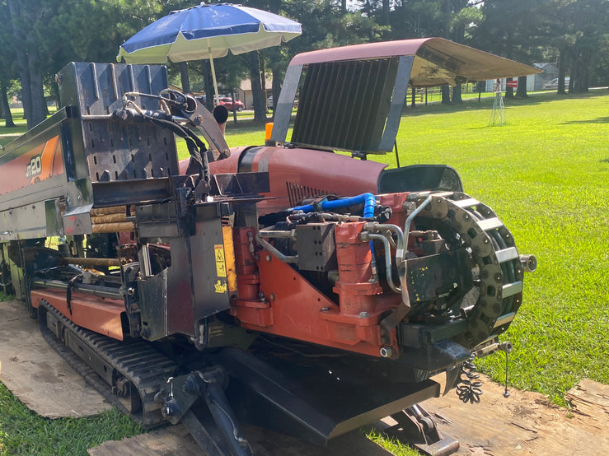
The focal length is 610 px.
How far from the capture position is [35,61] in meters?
28.7

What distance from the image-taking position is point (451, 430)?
13.6 ft

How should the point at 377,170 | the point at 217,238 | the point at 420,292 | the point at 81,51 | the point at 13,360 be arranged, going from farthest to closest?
the point at 81,51, the point at 13,360, the point at 377,170, the point at 217,238, the point at 420,292

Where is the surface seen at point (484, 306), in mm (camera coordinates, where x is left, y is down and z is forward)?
(-859, 376, 2966)

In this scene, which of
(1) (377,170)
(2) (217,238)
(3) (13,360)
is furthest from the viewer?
(3) (13,360)

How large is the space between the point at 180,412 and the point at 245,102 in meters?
71.4

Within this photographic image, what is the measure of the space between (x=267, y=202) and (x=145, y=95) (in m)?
1.27

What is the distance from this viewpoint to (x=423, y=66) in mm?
4366

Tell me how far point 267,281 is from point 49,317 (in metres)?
3.14

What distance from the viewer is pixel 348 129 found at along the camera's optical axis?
4443 mm

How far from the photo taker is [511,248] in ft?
9.64

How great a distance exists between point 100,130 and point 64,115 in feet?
0.74

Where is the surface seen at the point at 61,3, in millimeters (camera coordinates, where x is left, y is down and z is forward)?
(11264, -10405, 28187)

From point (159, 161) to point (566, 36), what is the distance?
45.2m

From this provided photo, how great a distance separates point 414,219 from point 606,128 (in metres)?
20.6

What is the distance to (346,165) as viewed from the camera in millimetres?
4262

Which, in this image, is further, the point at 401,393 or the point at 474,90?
the point at 474,90

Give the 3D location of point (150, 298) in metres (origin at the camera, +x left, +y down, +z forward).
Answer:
(0.94, 0.43, 3.67)

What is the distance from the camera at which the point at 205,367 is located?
4.05 meters

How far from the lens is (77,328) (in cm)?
494

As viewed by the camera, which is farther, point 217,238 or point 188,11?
point 188,11

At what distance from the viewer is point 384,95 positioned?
4.16 metres

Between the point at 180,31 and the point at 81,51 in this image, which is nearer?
the point at 180,31
